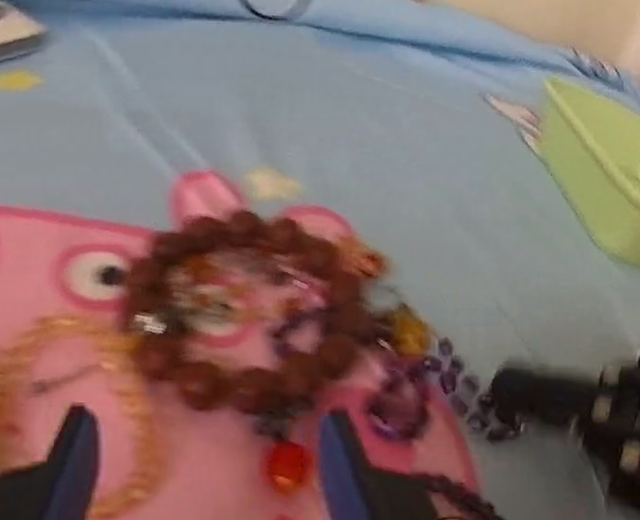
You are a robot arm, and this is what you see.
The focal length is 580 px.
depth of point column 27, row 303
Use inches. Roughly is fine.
roughly 7 inches
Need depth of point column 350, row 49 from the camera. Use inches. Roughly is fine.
roughly 17 inches
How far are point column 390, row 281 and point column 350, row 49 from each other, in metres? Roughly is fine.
roughly 0.24 metres
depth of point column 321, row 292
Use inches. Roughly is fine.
roughly 9 inches
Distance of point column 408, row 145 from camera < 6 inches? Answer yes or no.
no
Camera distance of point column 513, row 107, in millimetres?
roughly 472 millimetres
